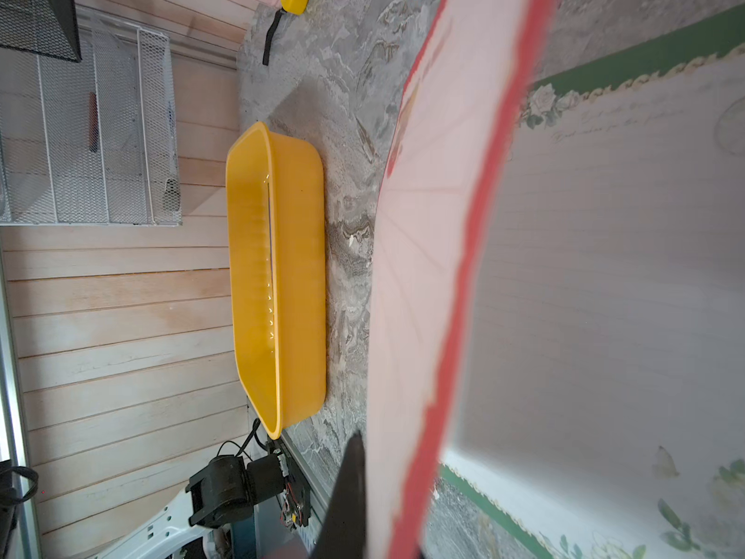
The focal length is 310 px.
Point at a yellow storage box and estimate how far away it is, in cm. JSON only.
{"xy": [274, 167], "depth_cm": 31.6}
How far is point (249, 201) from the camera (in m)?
0.523
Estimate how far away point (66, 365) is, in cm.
61.9
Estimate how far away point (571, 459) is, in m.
0.163
